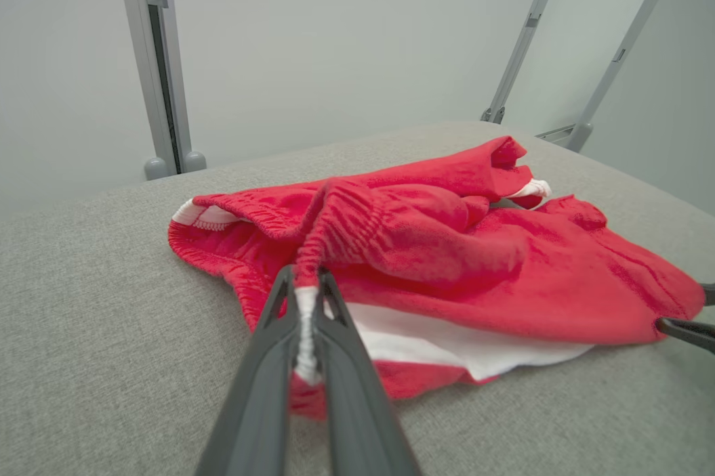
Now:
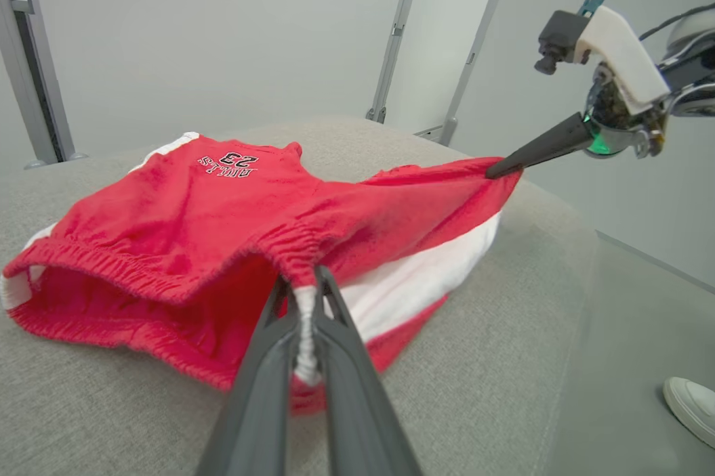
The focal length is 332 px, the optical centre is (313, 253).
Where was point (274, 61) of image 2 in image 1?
[394, 56]
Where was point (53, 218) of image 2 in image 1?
hidden
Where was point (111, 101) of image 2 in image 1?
[229, 99]
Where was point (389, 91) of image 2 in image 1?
[511, 89]
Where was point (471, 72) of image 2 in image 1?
[618, 71]
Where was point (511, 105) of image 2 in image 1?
[669, 113]
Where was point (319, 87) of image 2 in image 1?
[436, 85]
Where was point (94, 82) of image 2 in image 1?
[216, 79]
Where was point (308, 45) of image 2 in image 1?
[432, 38]
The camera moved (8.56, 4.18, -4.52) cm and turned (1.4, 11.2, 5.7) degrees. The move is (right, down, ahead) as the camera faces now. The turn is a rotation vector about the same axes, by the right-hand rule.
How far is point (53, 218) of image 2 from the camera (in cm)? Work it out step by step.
Same point in image 1: hidden, so can't triangulate
Depth by eye ≈ 24.5 cm
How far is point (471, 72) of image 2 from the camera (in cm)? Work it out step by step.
Same point in image 1: (618, 71)
Lens distortion: too large to triangulate
Depth by eye ≈ 107.5 cm
